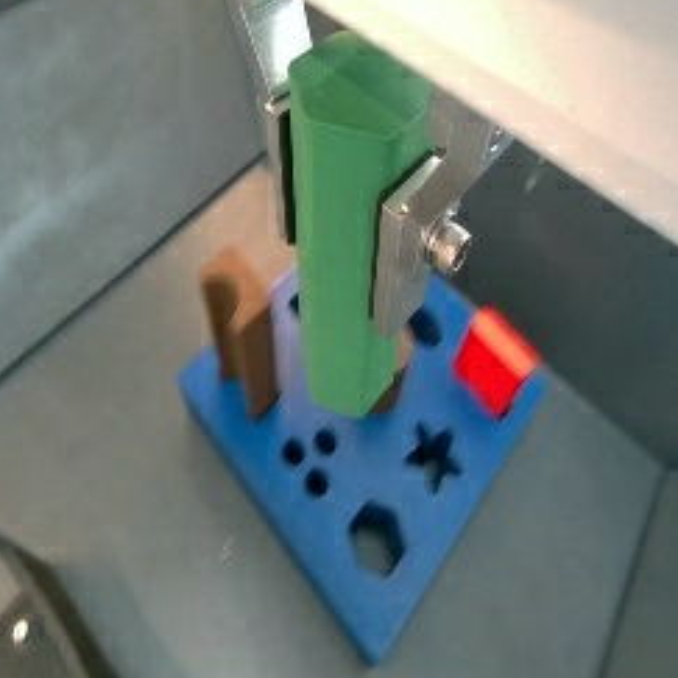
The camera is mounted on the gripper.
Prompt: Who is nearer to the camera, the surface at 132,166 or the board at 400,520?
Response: the board at 400,520

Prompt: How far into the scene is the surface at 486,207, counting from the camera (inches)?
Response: 17.0 inches

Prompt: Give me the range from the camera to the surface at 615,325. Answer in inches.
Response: 15.5 inches

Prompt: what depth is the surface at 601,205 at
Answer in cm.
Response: 36.3 centimetres

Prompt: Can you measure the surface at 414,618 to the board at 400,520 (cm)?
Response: 6.9 centimetres

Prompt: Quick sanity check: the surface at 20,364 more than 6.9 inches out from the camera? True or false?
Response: true

